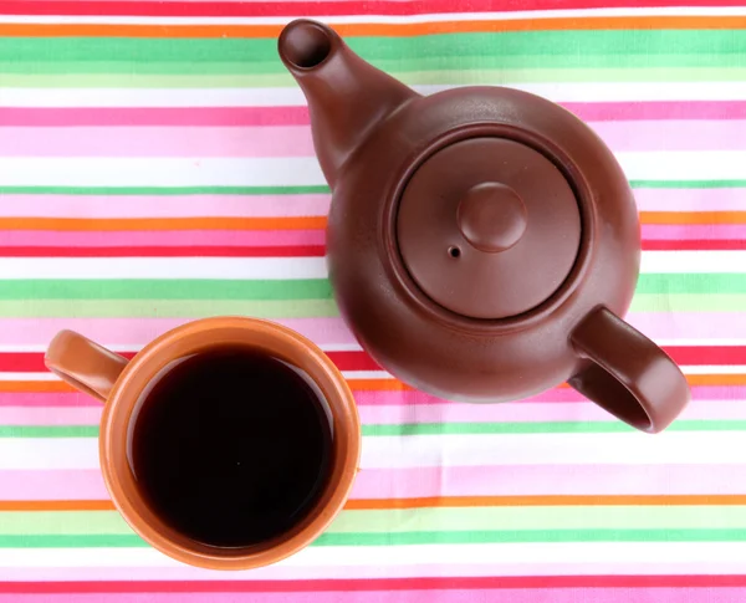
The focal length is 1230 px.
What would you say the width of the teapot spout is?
About 1in across.

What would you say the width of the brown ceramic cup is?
About 3in across.

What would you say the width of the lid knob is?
About 1in across.

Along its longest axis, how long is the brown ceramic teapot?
About 7in, I think.

